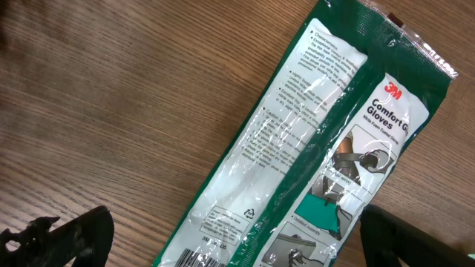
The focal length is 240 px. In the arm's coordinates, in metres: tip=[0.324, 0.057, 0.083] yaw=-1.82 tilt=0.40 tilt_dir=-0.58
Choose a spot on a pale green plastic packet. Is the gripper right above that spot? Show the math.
Pale green plastic packet: at (353, 95)
Where the gripper would land: (221, 170)
Gap right in the image ≈ 0.103 m
Gap up in the image ≈ 0.058 m
Image right, in the arm's axes = (cos(yaw), sin(yaw)) = (cos(-1.82), sin(-1.82)) = (-0.247, -0.969)
Image up, in the arm's axes = (-sin(yaw), cos(yaw)) = (0.969, -0.247)
Move = gap right × image right + gap up × image up = 0.103 × (-0.247, -0.969) + 0.058 × (0.969, -0.247) = (0.031, -0.114) m
New position = tip + move = (0.324, 0.057) + (0.031, -0.114) = (0.355, -0.057) m
Distance to move = √(0.031² + (-0.114)²) = 0.118 m
Lined up (within 0.02 m)? 0.118 ≥ 0.02, so no
